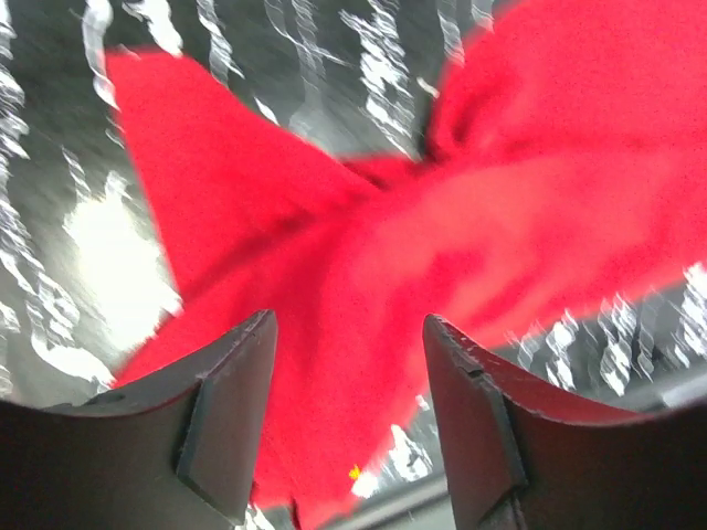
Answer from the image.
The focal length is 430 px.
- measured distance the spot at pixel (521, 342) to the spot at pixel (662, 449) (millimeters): 328
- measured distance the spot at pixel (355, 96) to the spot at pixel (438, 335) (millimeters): 178
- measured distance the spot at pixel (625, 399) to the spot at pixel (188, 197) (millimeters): 423
